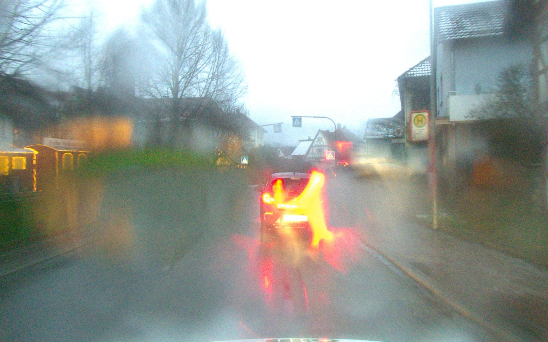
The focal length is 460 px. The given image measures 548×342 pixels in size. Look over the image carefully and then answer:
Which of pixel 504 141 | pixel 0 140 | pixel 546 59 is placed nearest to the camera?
pixel 546 59

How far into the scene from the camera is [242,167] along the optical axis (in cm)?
5049

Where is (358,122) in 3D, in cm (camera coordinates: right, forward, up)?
(705, 4064, 385)

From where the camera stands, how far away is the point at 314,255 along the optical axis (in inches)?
389

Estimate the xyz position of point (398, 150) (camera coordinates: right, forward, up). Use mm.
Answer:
(10772, 41392, 1548)

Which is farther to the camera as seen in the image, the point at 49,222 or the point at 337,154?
the point at 337,154

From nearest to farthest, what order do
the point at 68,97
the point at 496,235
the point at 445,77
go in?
the point at 496,235
the point at 68,97
the point at 445,77

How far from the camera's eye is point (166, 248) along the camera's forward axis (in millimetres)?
8761

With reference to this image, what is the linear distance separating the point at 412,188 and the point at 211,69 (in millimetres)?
12350

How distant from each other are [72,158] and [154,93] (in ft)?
23.5

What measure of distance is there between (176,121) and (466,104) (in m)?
15.4

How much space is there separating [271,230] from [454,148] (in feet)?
42.1

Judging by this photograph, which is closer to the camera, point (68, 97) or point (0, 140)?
point (68, 97)

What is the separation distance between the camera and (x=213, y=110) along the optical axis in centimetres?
2580

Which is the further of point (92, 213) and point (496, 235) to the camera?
point (92, 213)

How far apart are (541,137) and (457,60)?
918cm

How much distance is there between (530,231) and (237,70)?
63.1 feet

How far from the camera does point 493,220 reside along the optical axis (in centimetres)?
1100

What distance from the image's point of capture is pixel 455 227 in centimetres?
1087

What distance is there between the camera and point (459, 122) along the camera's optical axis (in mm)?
19008

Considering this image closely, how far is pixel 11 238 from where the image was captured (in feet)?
27.0

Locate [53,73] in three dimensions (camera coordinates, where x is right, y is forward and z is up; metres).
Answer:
(-6.32, 12.95, 2.54)

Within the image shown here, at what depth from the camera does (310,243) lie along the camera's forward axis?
9.95m
